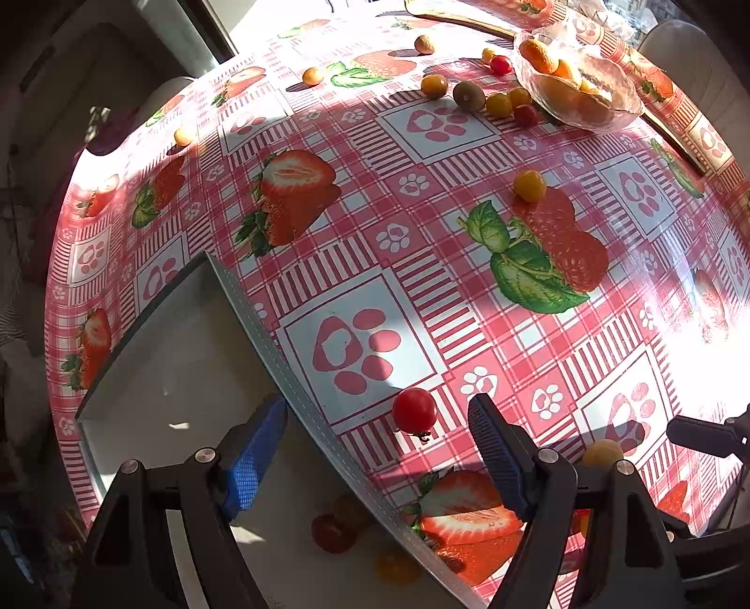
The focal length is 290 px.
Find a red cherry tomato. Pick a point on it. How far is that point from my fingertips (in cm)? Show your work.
Where the fingertips would meet: pixel (377, 395), depth ≈ 13.1 cm
Red cherry tomato: pixel (414, 410), depth ≈ 12.8 cm
Forward = object depth − fingertip depth = 12.8 − 13.1 = -0.3 cm
Right of the fingertips ≈ 1.7 cm
Down from the fingertips ≈ 0.7 cm
Total distance = √(forward² + right² + down²) = √((-0.3)² + 1.7² + 0.7²) = 1.9 cm
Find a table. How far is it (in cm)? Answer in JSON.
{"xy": [468, 262], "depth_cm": 15.6}
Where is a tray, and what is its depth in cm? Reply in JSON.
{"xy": [187, 355], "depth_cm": 16.6}
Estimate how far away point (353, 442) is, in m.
0.145
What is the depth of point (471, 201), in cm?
16.3
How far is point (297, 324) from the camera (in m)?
0.163
